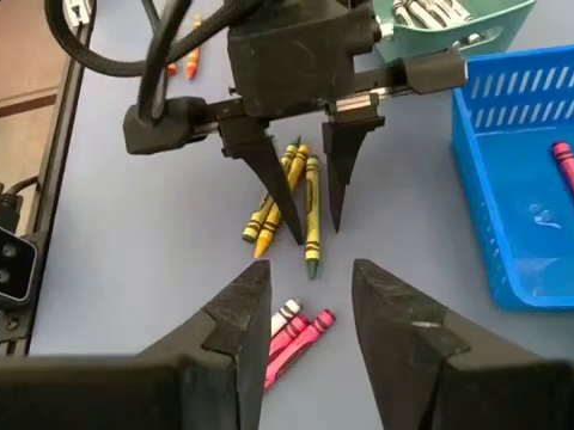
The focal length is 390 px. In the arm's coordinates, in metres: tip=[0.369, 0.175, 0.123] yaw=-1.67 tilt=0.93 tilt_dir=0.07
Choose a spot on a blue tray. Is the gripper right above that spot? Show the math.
Blue tray: at (543, 96)
Spot straight below the gripper: (346, 363)
Gap right in the image ≈ 0.140 m
Gap up in the image ≈ 0.150 m
Image right, in the arm's axes = (cos(yaw), sin(yaw)) = (cos(-1.67), sin(-1.67)) = (-0.099, -0.995)
Image up, in the arm's axes = (-sin(yaw), cos(yaw)) = (0.995, -0.099)
Move = gap right × image right + gap up × image up = 0.140 × (-0.099, -0.995) + 0.150 × (0.995, -0.099) = (0.135, -0.154) m
Target = tip + move = (0.369, 0.175) + (0.135, -0.154) = (0.504, 0.021) m
Length of the move = √(0.135² + (-0.154)²) = 0.205 m
Lined up (within 0.02 m)? 0.205 ≥ 0.02, so no
